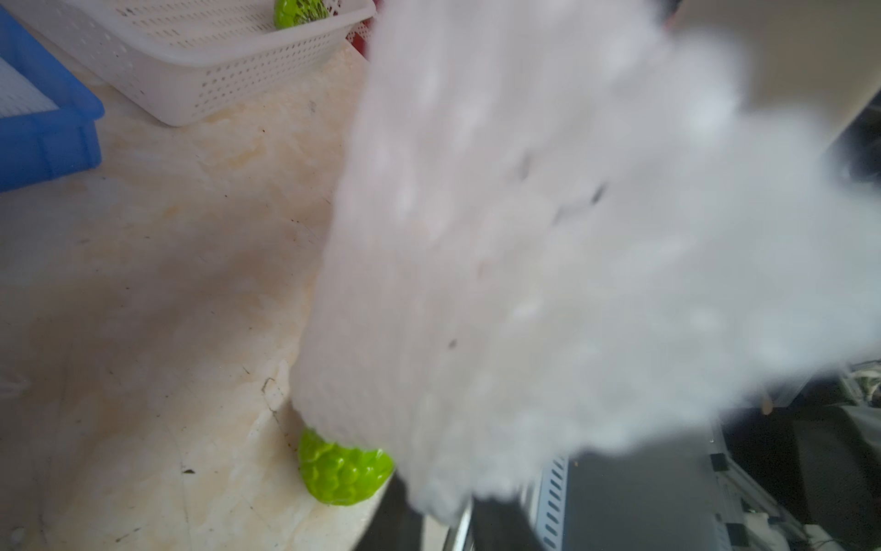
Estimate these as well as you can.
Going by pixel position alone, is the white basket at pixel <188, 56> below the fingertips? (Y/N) N
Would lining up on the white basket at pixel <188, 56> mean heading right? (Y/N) N
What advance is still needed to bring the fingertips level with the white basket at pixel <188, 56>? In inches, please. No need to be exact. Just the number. 8
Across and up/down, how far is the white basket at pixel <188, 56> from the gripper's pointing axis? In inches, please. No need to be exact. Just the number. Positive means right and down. (-7, -5)
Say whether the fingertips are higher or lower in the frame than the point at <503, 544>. higher
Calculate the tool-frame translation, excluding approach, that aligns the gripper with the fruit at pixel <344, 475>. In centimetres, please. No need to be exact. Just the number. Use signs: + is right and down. (-7, 12)
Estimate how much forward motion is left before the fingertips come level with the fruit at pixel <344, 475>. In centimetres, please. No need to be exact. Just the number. 6
